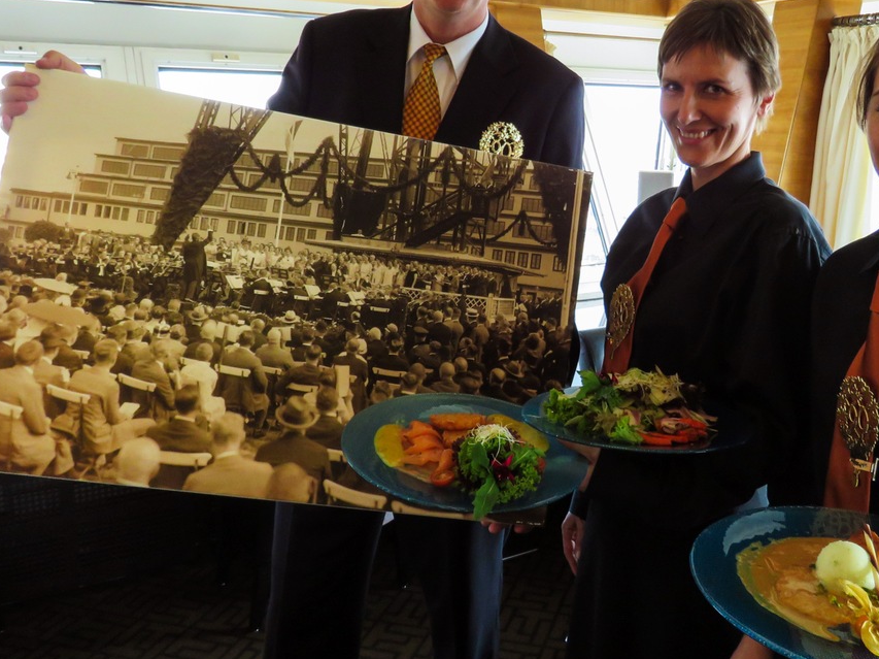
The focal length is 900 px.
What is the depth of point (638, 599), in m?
1.254
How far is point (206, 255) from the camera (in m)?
1.083
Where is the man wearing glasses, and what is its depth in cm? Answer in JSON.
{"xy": [447, 19], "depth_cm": 133.1}
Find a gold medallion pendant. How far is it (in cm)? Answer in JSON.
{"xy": [858, 424], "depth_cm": 100.9}
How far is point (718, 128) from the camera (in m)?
1.212
